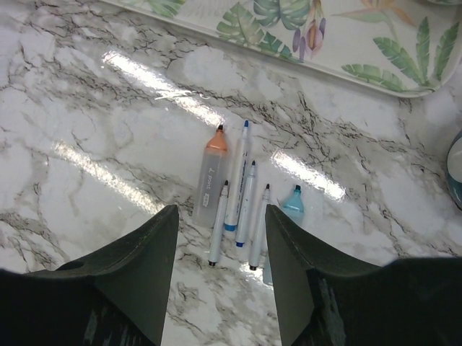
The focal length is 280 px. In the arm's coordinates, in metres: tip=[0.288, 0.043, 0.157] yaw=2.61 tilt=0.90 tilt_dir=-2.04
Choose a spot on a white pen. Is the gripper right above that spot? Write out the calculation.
White pen: pixel (215, 241)
Spot straight below the gripper: (236, 197)
Gap right in the picture ≈ -0.023 m
Gap up in the picture ≈ -0.045 m
Picture right, in the arm's axes = (cos(yaw), sin(yaw)) = (cos(2.61), sin(2.61)) = (-0.862, 0.507)
Picture up, in the arm's axes = (-sin(yaw), cos(yaw)) = (-0.507, -0.862)
Move = gap right × picture right + gap up × picture up = -0.023 × (-0.862, 0.507) + (-0.045) × (-0.507, -0.862) = (0.043, 0.027) m
Target = tip + move = (0.288, 0.043) + (0.043, 0.027) = (0.331, 0.070) m
Distance to move = √(0.043² + 0.027²) = 0.051 m
Lined up (within 0.02 m)? 0.051 ≥ 0.02, so no
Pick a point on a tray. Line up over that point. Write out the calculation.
Tray: pixel (397, 47)
Spot straight below the gripper: (236, 197)
Gap right in the picture ≈ 0.158 m
Gap up in the picture ≈ 0.145 m
Picture right, in the arm's axes = (cos(yaw), sin(yaw)) = (cos(2.61), sin(2.61)) = (-0.862, 0.507)
Picture up, in the arm's axes = (-sin(yaw), cos(yaw)) = (-0.507, -0.862)
Move = gap right × picture right + gap up × picture up = 0.158 × (-0.862, 0.507) + 0.145 × (-0.507, -0.862) = (-0.210, -0.045) m
Target = tip + move = (0.288, 0.043) + (-0.210, -0.045) = (0.078, -0.002) m
Distance to move = √((-0.210)² + (-0.045)²) = 0.215 m
Lined up before moving (within 0.02 m)? 0.215 ≥ 0.02, so no
